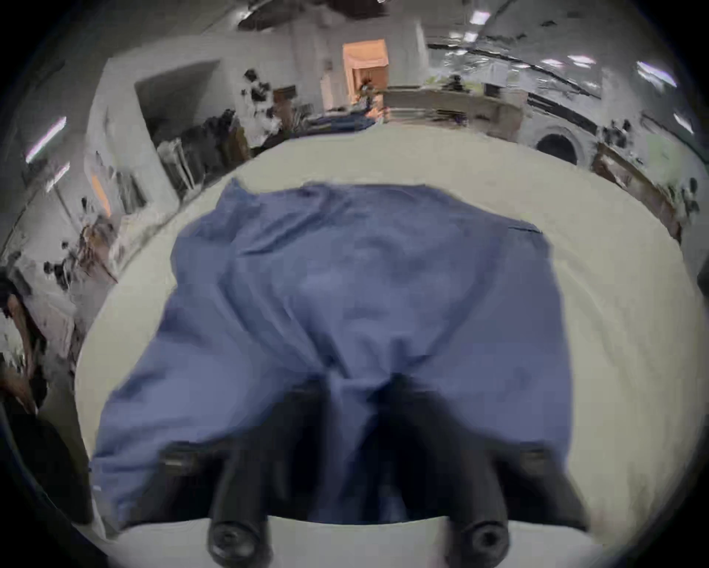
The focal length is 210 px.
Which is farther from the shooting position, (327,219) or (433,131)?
(433,131)

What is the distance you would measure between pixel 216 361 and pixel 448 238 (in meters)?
0.239

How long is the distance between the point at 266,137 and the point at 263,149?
199mm

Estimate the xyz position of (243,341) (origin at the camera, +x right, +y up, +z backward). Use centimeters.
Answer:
(-9.5, -4.8, -16.0)

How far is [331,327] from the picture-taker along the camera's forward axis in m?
0.151

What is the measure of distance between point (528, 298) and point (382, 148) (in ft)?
1.277

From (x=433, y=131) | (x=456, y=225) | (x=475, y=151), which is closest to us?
(x=456, y=225)

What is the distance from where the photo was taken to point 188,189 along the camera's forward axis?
266.8 centimetres

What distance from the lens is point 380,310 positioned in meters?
0.155

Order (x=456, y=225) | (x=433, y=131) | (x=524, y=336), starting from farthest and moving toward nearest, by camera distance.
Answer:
1. (x=433, y=131)
2. (x=456, y=225)
3. (x=524, y=336)

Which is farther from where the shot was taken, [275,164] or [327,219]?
[275,164]

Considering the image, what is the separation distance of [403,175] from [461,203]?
9.2 cm

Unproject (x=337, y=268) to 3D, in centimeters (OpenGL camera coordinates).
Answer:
(-1.5, 1.4, -18.1)

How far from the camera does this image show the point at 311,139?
1.733 ft

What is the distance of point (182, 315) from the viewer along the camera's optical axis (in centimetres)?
17.4

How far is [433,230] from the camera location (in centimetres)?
19.6

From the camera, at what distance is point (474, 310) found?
150 millimetres

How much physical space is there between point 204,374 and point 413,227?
0.236m

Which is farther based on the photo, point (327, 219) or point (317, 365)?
point (327, 219)

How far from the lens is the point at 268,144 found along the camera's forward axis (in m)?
2.528

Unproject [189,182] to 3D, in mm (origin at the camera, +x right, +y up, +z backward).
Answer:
(-2828, 1746, -2605)

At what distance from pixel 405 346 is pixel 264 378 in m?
0.107

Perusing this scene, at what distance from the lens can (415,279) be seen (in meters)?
0.166
